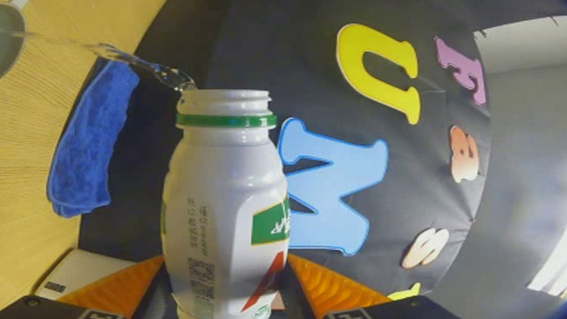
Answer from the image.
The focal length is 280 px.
How much distance lies between the blue towel seen at (84, 145) and the white box seen at (77, 272), point to point? roughly 26.2 cm
At what distance from the camera does the white box seen at (77, 272) appear? roughly 31.9 cm
Of pixel (207, 252) and the blue towel seen at (84, 145), which is a longer way from the camera? the blue towel seen at (84, 145)
Compare the depth of pixel (79, 117) and pixel (390, 75). Which is farther? pixel (390, 75)
Distance from pixel (5, 193) to pixel (207, 252)? roughly 22.6 cm
Depth difference? pixel (292, 297) vs. pixel (98, 298). roughly 3.4 cm
distance camera pixel (5, 193) roughly 14.6 cm
What distance is pixel (235, 190) from the camera at? roughly 9.1 cm
